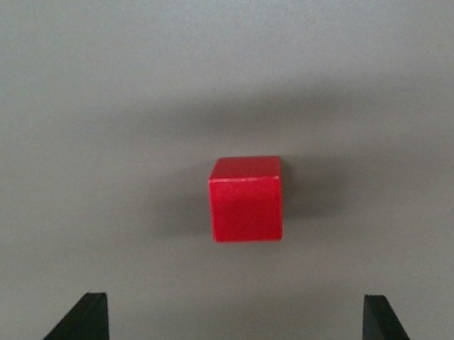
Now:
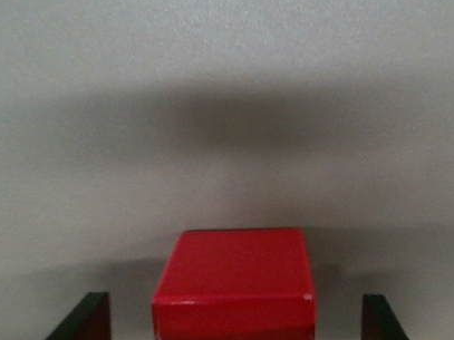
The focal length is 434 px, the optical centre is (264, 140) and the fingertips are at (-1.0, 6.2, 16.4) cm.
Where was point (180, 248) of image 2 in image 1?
[218, 162]
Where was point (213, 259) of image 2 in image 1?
[235, 166]
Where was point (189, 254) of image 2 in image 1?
[224, 164]
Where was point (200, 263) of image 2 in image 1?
[229, 167]
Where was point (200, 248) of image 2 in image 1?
[229, 162]
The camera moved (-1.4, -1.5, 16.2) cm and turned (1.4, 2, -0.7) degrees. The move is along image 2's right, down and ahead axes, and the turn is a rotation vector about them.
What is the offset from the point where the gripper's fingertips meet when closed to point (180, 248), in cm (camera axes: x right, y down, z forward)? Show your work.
In image 1: (218, 162)
Lens distortion: small
Corrected for the turn = (218, 162) rotated by (-1.4, -2, 0.7) degrees = (202, 172)
Disparity in y = 172 - 248 = -76 px
Pixels from centre = 172 - 140 = 32 px
Depth = (focal length * move down - pixels from centre * move ahead) / disparity = (434 * (-1.5) - 32 * 16.2) / (-76) = (-651 - 518.4) / (-76) = -1169.4 / (-76) = 15.4 cm
Right of the camera = (x - centre x) * depth / focal length = (180 - 264) * 15.4 / 434 = -3.0 cm
Down from the camera = (y - centre y) * depth / focal length = (248 - 140) * 15.4 / 434 = 3.8 cm
Offset = (right, down, depth) - fingertips = (-3.0, 3.8, 15.4) - (-1.0, 6.2, 16.4) = (-2.0, -2.4, -1.0) cm
If I closed now, would that point be between the fingertips? no
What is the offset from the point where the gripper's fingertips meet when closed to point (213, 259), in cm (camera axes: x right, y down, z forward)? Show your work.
In image 1: (235, 166)
Lens distortion: small
Corrected for the turn = (235, 166) rotated by (-1.4, -2, 0.7) degrees = (219, 176)
Disparity in y = 176 - 259 = -83 px
Pixels from centre = 176 - 140 = 36 px
Depth = (focal length * move down - pixels from centre * move ahead) / disparity = (434 * (-1.5) - 36 * 16.2) / (-83) = (-651 - 583.2) / (-83) = -1234.2 / (-83) = 14.9 cm
Right of the camera = (x - centre x) * depth / focal length = (213 - 264) * 14.9 / 434 = -1.8 cm
Down from the camera = (y - centre y) * depth / focal length = (259 - 140) * 14.9 / 434 = 4.1 cm
Offset = (right, down, depth) - fingertips = (-1.8, 4.1, 14.9) - (-1.0, 6.2, 16.4) = (-0.8, -2.1, -1.5) cm
If I closed now, would that point be between the fingertips? no
